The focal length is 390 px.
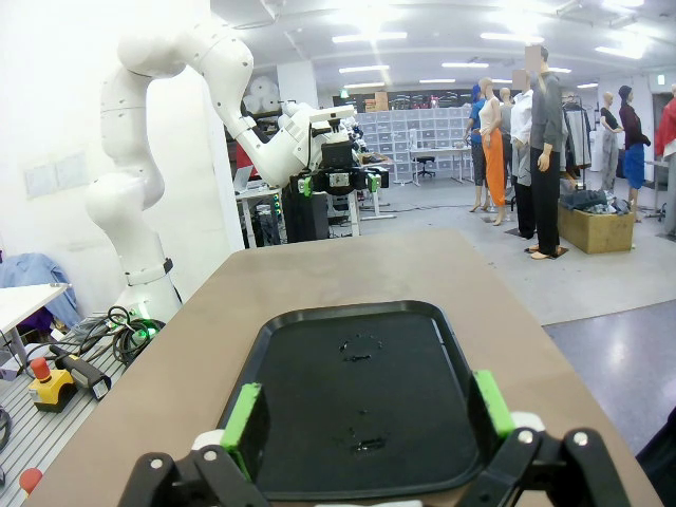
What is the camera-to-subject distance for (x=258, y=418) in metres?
0.118

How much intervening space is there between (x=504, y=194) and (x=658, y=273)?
2.073 meters

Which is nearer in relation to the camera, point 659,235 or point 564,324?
point 564,324

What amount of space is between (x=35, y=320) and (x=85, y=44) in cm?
166.3

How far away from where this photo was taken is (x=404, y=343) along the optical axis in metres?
0.467

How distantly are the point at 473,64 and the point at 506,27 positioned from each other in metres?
1.054

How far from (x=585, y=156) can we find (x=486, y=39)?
7.897ft

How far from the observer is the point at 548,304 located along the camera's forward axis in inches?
87.23

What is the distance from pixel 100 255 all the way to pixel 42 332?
0.627 meters

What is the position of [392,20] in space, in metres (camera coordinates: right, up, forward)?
(0.774, 3.083, 4.129)

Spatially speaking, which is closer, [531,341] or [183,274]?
[531,341]

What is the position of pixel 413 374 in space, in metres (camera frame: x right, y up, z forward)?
(0.090, -0.119, 0.403)

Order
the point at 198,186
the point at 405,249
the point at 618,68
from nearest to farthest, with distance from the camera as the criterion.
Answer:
the point at 405,249 < the point at 198,186 < the point at 618,68

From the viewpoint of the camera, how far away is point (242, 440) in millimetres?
101

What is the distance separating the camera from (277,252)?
0.938 m

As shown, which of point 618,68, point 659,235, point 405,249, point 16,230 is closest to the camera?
point 405,249

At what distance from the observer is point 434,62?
516.6cm

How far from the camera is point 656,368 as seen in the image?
4.503 ft

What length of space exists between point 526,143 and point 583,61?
145.46 inches

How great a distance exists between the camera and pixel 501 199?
405.2 centimetres

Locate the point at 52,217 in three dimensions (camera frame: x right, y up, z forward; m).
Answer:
(-1.740, 0.304, 1.954)

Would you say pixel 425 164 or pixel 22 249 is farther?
pixel 425 164

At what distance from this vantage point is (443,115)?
542.6cm
